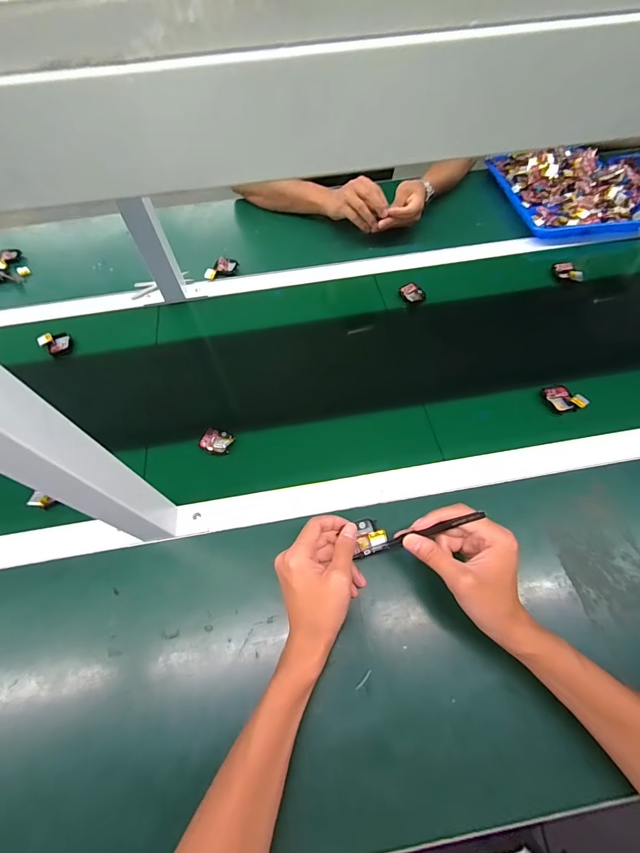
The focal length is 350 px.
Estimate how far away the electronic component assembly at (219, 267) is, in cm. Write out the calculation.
Opposite edges: (204, 273), (239, 265)
Real size ≈ 6.9 cm
Apparent size = sqrt((239 - 204)^2 + (273 - 265)^2) = 36 px
Depth = focal length * real size / apparent size = 350 * 6.9 / 36 = 67.1 cm
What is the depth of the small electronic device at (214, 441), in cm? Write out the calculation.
Opposite edges: (203, 434), (229, 450)
Real size ≈ 4.3 cm
Apparent size = sqrt((229 - 203)^2 + (450 - 434)^2) = 31 px
Depth = focal length * real size / apparent size = 350 * 4.3 / 31 = 48.5 cm
